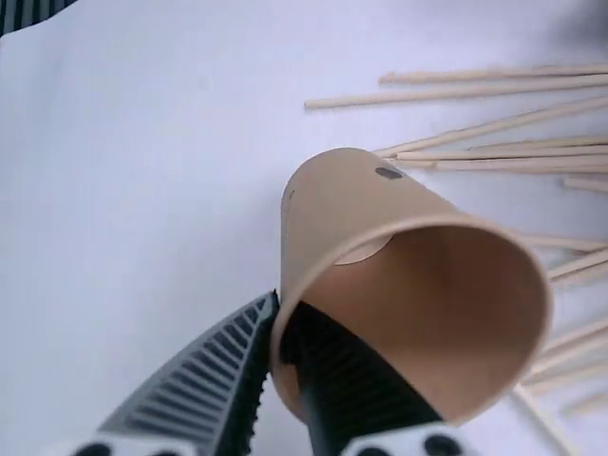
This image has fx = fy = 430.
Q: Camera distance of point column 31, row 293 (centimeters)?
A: Around 38.7 cm
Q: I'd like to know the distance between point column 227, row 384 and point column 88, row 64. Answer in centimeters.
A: Around 42.4 cm
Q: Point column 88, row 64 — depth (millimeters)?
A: Around 418 mm
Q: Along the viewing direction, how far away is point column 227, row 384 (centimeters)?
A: Around 9.3 cm
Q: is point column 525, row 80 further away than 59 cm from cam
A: No
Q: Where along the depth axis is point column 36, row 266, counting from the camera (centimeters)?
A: Around 39.1 cm
